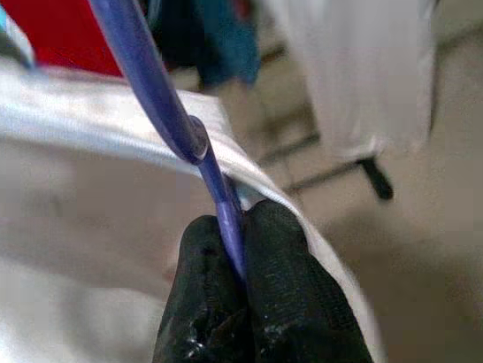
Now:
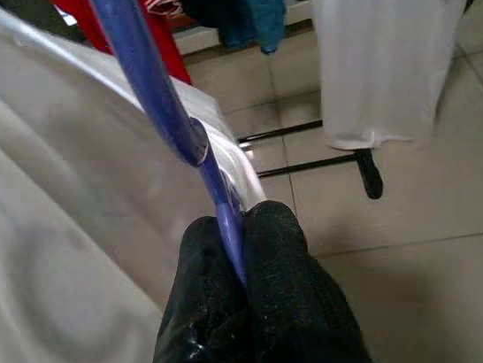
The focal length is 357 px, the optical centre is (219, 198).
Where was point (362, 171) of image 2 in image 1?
[367, 178]
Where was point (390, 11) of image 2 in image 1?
[359, 24]
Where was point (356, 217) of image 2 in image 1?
[370, 223]
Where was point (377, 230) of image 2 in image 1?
[393, 233]
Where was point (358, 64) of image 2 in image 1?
[339, 76]
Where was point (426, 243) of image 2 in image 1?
[446, 238]
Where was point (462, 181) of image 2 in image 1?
[470, 168]
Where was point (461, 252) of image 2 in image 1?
out of view
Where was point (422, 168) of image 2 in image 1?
[427, 162]
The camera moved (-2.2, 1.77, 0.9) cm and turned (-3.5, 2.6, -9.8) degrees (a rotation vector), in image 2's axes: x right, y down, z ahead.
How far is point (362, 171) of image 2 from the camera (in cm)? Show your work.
Same point in image 1: (367, 178)
Lens distortion: small
Without the rotation = (367, 178) rotated by (3.5, -2.6, 9.8) degrees = (352, 180)
Parallax in x = 352 - 362 = -10 px
Pixels from centre = 352 - 219 = 133 px
Depth = (focal length * move right - pixels from centre * move ahead) / parallax = (357 * (-2.2) - 133 * 0.9) / (-10) = (-785.4 - 119.7) / (-10) = -905.1 / (-10) = 90.5 cm
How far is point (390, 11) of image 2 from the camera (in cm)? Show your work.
Same point in image 1: (359, 24)
Lens distortion: small
Without the rotation = (359, 24) rotated by (3.5, -2.6, 9.8) degrees = (374, 26)
Parallax in x = 374 - 390 = -16 px
Pixels from centre = 374 - 219 = 155 px
Depth = (focal length * move right - pixels from centre * move ahead) / parallax = (357 * (-2.2) - 155 * 0.9) / (-16) = (-785.4 - 139.5) / (-16) = -924.9 / (-16) = 57.8 cm
